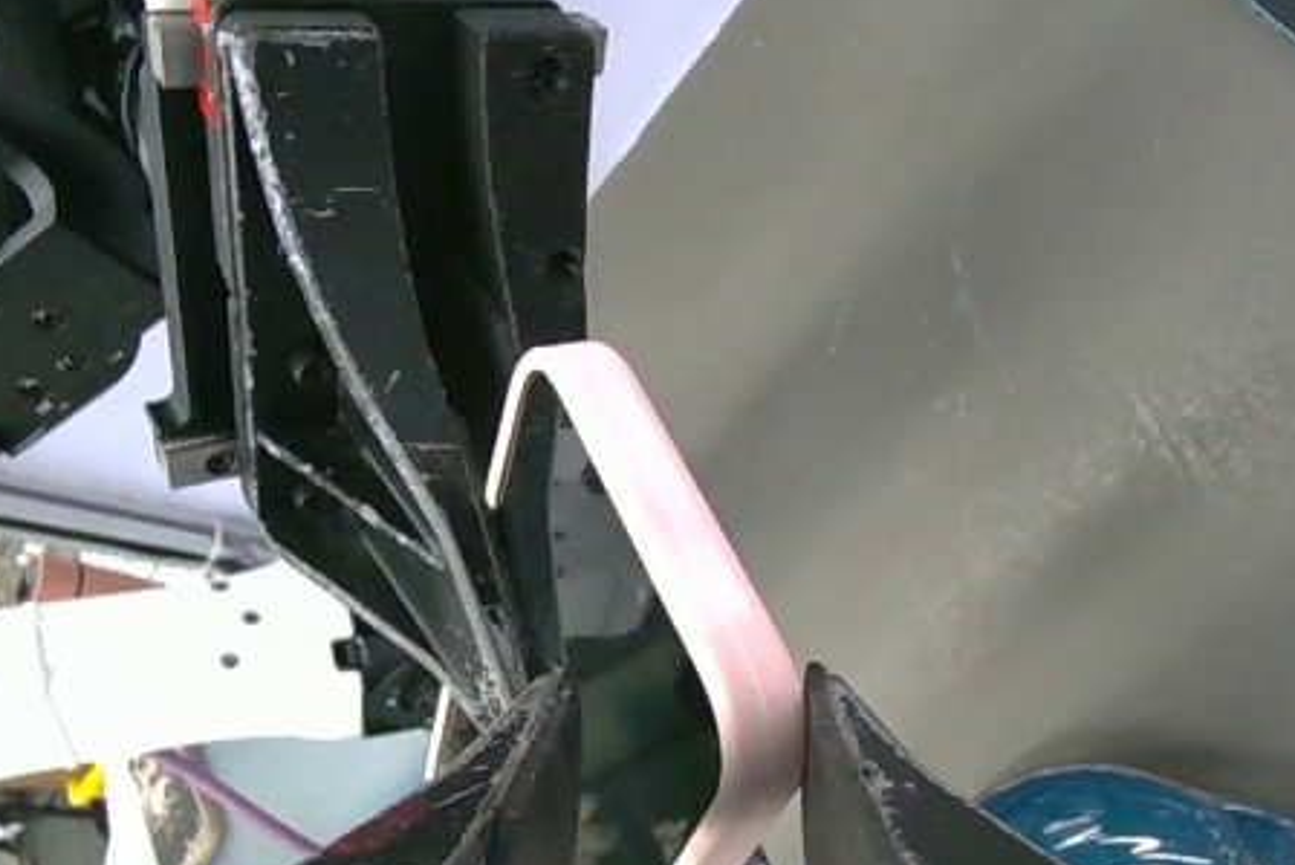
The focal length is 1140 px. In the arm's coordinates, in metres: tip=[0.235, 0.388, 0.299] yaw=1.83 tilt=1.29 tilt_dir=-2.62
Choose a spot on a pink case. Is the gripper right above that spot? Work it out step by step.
Pink case: pixel (729, 635)
Spot straight below the gripper: (691, 695)
Offset right in the image ~ 0.015 m
Offset up in the image ~ 0.003 m
Image right, in the arm's axes = (cos(yaw), sin(yaw)) = (cos(1.83), sin(1.83)) = (-0.256, 0.967)
Image up, in the arm's axes = (-sin(yaw), cos(yaw)) = (-0.967, -0.256)
Move = offset right * image right + offset up * image up = 0.015 * (-0.256, 0.967) + 0.003 * (-0.967, -0.256) = (-0.007, 0.014) m
Goal = tip + move = (0.235, 0.388) + (-0.007, 0.014) = (0.228, 0.402) m
Length of the move = sqrt((-0.007)**2 + 0.014**2) = 0.016 m
Lined up (within 0.02 m)? 0.016 < 0.02, so yes
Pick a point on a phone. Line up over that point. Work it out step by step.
Phone: pixel (634, 588)
Spot straight below the gripper: (691, 695)
Offset right in the image ~ -0.007 m
Offset up in the image ~ 0.014 m
Image right, in the arm's axes = (cos(yaw), sin(yaw)) = (cos(1.83), sin(1.83)) = (-0.256, 0.967)
Image up, in the arm's axes = (-sin(yaw), cos(yaw)) = (-0.967, -0.256)
Move = offset right * image right + offset up * image up = -0.007 * (-0.256, 0.967) + 0.014 * (-0.967, -0.256) = (-0.012, -0.010) m
Goal = tip + move = (0.235, 0.388) + (-0.012, -0.010) = (0.223, 0.378) m
Length of the move = sqrt((-0.012)**2 + (-0.010)**2) = 0.016 m
Already lined up (within 0.02 m)? 0.016 < 0.02, so yes
